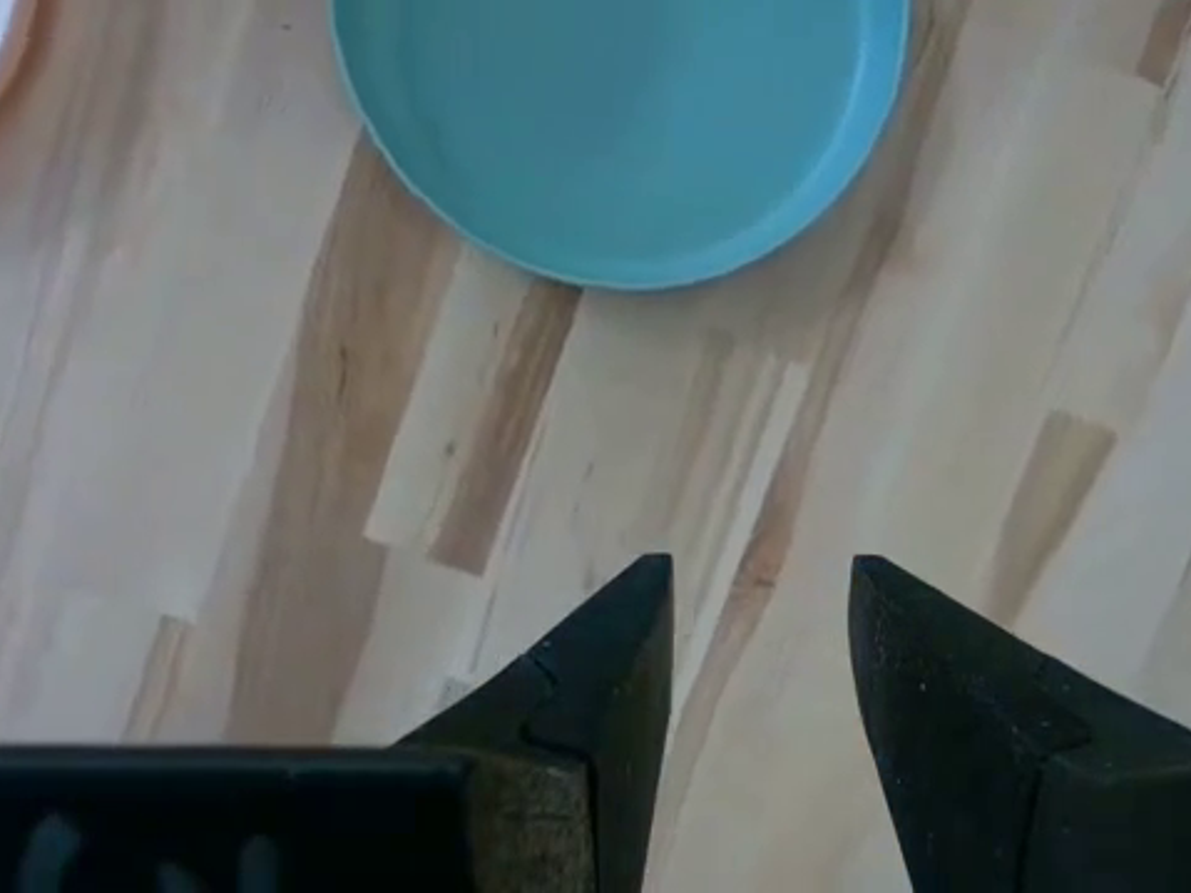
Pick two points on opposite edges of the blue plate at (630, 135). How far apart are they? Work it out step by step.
Physical span ≈ 16.3 cm
Opposite edges: (379, 143), (873, 143)
Span in pixels = 873 − 379 = 494 px
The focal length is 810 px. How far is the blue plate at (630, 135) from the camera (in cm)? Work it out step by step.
Depth = focal length × physical span / span in pixels = 810 × 16.3 / 494 = 26.7 cm
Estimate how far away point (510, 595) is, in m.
0.295
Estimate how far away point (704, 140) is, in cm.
28.2
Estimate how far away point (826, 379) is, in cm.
30.0
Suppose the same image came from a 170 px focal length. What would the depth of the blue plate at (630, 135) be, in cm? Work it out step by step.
Depth = focal length × physical span / span in pixels = 170 × 16.3 / 494 = 5.6 cm
